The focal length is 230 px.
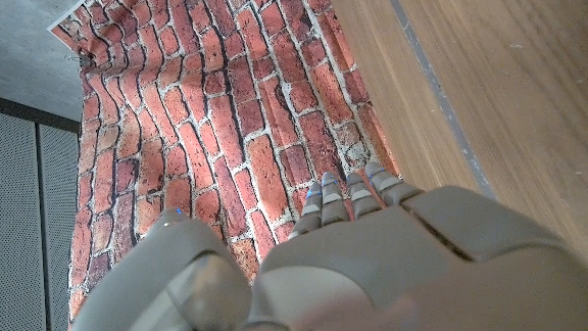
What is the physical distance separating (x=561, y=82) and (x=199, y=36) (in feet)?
2.859

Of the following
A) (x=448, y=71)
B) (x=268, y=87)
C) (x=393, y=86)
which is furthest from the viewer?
(x=268, y=87)

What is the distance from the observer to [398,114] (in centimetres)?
40.8

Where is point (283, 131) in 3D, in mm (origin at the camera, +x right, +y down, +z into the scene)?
(-26, -76, 553)

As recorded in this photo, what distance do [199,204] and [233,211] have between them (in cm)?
9.7

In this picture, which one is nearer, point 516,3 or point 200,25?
point 516,3

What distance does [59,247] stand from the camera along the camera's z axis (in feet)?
3.691

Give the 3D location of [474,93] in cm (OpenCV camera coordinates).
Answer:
(16.5, -6.1, 20.8)

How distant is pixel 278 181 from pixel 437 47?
37.0 cm

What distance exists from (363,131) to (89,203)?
765 millimetres

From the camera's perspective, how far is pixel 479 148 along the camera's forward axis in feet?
0.740

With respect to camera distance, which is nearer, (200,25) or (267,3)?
(267,3)

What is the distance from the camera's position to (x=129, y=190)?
0.620 meters

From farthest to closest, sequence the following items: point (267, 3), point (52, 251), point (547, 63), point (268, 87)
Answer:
point (52, 251) > point (267, 3) > point (268, 87) > point (547, 63)

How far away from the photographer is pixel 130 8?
0.843 metres

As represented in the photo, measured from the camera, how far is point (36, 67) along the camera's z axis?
1.064m

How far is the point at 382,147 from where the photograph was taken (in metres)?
0.532

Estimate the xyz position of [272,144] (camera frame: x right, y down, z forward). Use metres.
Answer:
(-0.053, -0.046, 0.547)

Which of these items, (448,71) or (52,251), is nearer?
(448,71)

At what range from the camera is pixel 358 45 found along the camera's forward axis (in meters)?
0.502

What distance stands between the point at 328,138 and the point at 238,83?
0.958 feet

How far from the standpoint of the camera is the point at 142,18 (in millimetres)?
841

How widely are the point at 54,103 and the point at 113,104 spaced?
864mm
